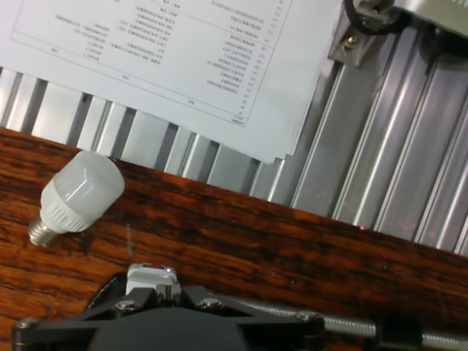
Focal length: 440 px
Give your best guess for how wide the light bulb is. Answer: 46 mm
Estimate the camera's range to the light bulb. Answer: 333 mm
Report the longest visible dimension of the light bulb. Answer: 95 mm
